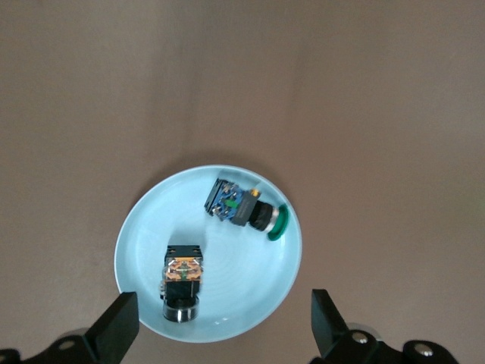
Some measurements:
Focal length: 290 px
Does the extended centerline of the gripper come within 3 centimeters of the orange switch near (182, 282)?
no
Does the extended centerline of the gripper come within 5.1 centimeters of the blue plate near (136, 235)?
no
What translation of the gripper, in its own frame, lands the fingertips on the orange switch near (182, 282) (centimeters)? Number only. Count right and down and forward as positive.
(-4.7, 3.6, 10.1)
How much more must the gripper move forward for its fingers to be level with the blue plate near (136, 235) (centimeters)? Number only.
11.9
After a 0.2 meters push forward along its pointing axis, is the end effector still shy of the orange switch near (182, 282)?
no
